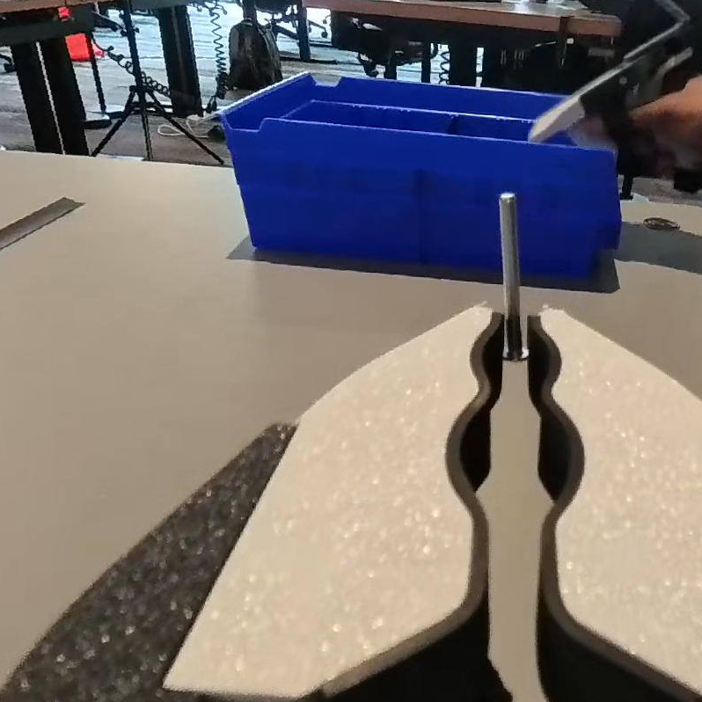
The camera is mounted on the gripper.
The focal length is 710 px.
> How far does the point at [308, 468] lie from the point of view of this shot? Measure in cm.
I'd estimate 9.1 centimeters.
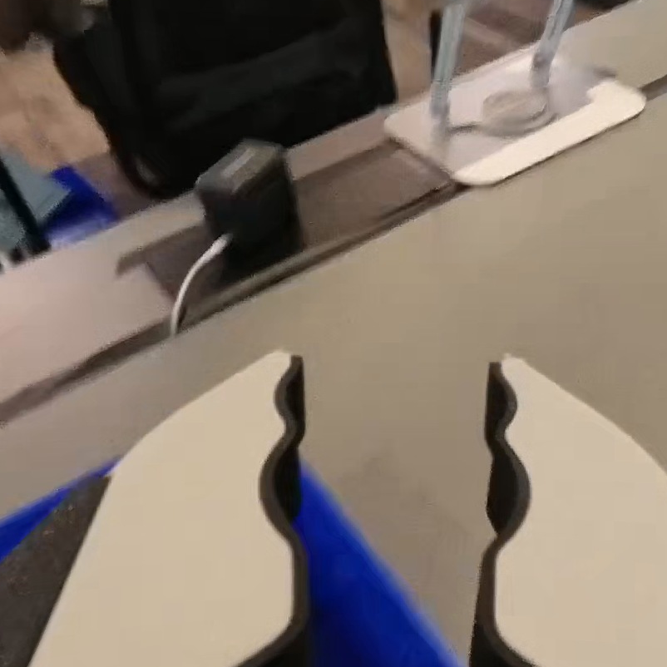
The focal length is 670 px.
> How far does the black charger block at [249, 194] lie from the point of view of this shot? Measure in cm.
I'd estimate 56.2 centimeters.
